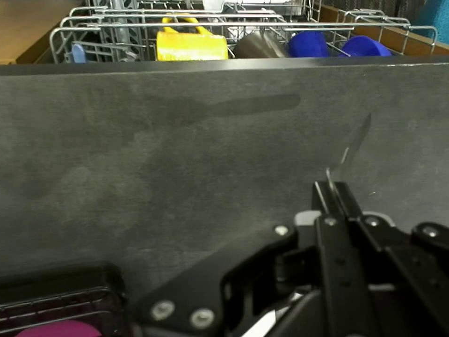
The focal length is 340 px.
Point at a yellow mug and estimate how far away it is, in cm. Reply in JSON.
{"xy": [179, 46], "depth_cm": 47.6}
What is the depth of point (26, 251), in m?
0.381
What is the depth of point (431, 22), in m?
0.806
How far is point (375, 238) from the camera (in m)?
0.115
